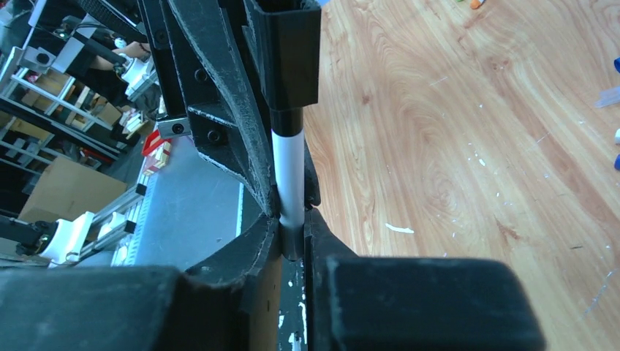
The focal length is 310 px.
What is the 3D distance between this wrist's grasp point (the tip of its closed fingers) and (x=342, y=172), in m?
0.280

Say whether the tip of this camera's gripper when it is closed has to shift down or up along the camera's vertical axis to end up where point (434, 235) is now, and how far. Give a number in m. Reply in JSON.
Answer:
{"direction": "down", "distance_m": 0.043}

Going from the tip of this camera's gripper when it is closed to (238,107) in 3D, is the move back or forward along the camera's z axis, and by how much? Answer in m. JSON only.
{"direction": "back", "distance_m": 0.038}

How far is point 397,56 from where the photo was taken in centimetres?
46.0

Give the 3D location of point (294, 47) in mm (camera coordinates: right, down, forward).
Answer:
(-3, -28, 69)

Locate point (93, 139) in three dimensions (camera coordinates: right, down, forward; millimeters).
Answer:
(-2842, -458, 4135)

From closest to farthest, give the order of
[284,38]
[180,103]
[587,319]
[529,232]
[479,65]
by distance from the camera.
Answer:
[284,38] → [180,103] → [587,319] → [529,232] → [479,65]

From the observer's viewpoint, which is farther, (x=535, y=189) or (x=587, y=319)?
(x=535, y=189)

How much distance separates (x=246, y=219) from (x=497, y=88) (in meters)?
0.384

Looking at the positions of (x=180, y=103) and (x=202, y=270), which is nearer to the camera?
(x=202, y=270)

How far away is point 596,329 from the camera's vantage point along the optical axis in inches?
8.35

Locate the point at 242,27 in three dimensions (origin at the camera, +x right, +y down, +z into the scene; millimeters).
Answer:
(-26, -58, 124)

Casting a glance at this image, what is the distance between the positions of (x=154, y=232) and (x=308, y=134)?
429 millimetres

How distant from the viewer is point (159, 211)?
2.370 ft

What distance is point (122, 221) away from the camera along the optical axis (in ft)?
2.525

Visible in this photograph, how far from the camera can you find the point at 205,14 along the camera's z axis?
120mm

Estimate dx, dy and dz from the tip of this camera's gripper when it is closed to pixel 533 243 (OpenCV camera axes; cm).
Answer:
(19.2, 3.9, 10.6)

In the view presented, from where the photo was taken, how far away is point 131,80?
134.6cm

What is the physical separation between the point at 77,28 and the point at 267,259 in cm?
91.3

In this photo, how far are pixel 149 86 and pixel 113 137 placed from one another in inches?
125.76

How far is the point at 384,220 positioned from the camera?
351 millimetres

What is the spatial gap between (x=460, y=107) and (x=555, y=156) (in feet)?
0.361

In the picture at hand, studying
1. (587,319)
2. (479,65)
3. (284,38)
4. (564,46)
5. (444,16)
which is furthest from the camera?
(444,16)

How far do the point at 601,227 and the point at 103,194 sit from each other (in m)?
3.930

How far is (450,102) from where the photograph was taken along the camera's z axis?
366mm

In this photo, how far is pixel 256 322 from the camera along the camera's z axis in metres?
0.070

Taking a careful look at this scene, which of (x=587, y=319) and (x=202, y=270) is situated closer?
(x=202, y=270)
